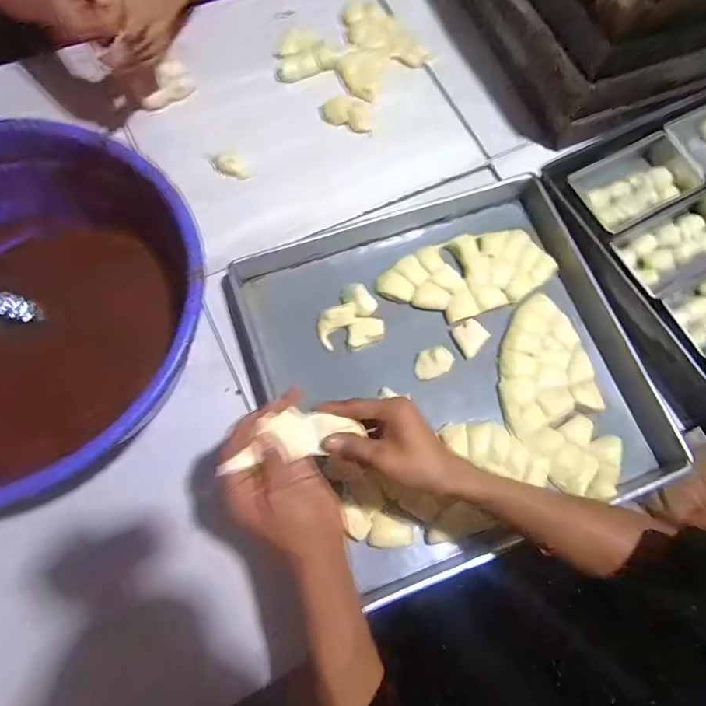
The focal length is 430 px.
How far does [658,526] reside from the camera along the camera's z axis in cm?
39.2

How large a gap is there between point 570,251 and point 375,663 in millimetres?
560

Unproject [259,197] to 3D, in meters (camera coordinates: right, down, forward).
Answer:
(-0.185, -0.306, 0.885)

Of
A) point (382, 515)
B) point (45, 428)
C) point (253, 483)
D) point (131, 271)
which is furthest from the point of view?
point (131, 271)

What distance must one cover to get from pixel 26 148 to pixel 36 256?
5.37 inches

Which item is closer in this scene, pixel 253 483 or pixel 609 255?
pixel 253 483

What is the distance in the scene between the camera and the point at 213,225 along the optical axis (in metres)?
0.876

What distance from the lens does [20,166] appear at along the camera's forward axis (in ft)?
1.834

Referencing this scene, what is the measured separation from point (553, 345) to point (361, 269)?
29.8cm

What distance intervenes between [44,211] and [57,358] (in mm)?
194

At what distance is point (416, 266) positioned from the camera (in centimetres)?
62.1

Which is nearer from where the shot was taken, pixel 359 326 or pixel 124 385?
pixel 359 326

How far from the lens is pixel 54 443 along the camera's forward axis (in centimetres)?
57.9

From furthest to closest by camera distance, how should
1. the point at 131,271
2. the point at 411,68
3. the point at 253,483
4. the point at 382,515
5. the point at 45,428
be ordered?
1. the point at 411,68
2. the point at 131,271
3. the point at 45,428
4. the point at 382,515
5. the point at 253,483

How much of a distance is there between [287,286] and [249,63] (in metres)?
0.430

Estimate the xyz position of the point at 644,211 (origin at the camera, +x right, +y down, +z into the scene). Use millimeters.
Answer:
(448, -216, 666)

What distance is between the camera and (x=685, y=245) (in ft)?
2.136

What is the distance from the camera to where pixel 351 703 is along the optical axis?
1.071ft

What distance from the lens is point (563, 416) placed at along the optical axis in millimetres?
560

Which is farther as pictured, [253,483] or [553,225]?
[553,225]

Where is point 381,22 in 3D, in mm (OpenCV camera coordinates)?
(49, -553, 756)

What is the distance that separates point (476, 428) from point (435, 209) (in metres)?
0.332

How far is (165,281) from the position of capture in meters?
0.653
